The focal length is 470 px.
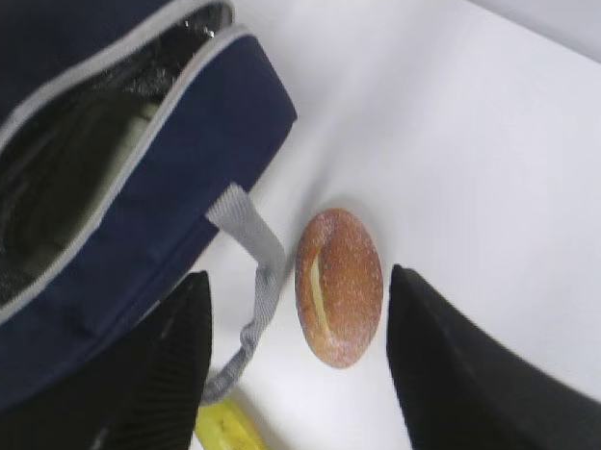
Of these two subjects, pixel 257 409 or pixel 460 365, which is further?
pixel 257 409

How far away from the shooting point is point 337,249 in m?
0.33

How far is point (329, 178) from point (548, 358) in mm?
218

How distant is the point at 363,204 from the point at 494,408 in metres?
0.33

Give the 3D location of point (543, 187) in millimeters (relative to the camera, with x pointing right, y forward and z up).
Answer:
(186, 363, 29)

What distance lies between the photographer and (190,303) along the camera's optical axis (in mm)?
100

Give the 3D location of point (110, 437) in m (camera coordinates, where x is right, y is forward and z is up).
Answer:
(-0.024, 0.061, -0.027)

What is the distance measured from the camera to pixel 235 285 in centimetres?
38.7

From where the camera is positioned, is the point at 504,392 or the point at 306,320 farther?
the point at 306,320

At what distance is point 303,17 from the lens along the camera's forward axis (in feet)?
1.35

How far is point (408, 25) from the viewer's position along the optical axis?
40.8 cm

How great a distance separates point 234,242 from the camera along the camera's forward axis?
39.1cm

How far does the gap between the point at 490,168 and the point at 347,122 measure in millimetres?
122

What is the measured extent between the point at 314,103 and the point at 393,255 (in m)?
0.15

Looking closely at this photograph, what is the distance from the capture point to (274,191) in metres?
0.40

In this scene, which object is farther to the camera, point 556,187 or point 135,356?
point 556,187

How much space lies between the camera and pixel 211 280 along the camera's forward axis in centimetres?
38.9

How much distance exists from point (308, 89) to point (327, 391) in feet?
0.82

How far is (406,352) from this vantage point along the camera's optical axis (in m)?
0.10

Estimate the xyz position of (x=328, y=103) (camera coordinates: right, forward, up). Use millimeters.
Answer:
(24, 403, 105)

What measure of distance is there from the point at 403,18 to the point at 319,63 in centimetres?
8.4
